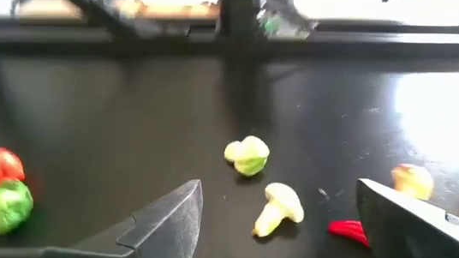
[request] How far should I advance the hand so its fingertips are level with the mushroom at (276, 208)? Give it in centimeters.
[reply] approximately 5.4 centimeters
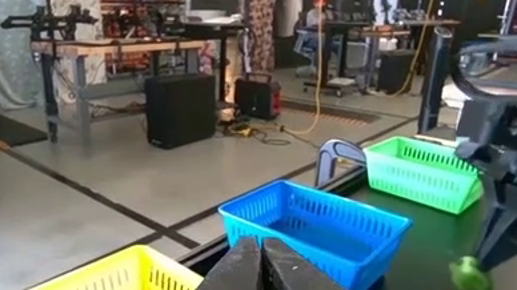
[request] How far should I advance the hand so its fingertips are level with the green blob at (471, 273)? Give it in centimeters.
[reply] approximately 22.2 centimeters
